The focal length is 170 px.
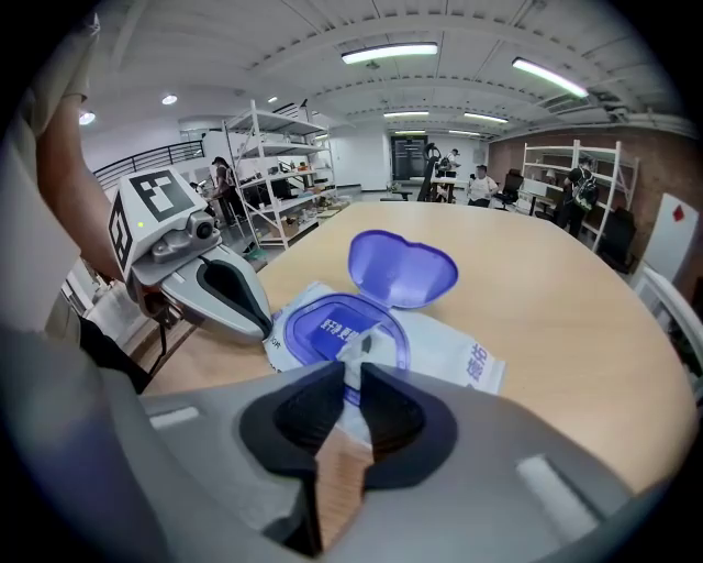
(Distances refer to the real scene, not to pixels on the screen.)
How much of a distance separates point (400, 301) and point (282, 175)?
8.325 ft

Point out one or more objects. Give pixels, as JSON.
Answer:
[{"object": "wet wipe", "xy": [360, 350]}]

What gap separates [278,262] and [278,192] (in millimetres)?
5285

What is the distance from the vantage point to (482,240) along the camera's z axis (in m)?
0.330

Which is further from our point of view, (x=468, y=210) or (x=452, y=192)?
(x=452, y=192)

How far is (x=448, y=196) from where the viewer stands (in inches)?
100.06

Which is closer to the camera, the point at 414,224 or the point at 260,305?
the point at 260,305

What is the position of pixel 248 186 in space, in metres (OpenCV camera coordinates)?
(-1.542, -1.399, 2.023)

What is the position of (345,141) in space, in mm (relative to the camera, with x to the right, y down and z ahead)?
(-266, -5219, 5114)

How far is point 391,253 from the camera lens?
0.172 metres

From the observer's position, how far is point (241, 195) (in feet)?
6.399

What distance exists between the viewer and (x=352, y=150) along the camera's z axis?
527.7 centimetres

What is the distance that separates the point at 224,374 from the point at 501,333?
30.3 centimetres

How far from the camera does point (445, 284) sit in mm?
142

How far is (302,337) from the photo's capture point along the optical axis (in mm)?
121

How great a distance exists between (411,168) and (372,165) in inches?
62.04

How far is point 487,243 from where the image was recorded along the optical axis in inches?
12.41

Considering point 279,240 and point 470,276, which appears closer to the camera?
point 470,276
